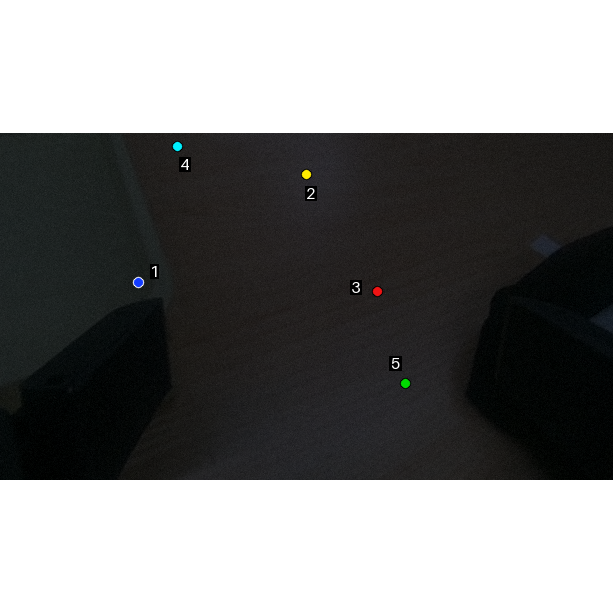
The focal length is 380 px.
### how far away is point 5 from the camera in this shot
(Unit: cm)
roughly 21.0 cm

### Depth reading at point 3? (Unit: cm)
roughly 24.6 cm

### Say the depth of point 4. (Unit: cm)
roughly 31.4 cm

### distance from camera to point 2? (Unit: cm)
roughly 31.0 cm

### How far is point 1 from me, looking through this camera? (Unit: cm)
roughly 22.8 cm

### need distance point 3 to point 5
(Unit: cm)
roughly 6.3 cm

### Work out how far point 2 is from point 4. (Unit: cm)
roughly 11.2 cm

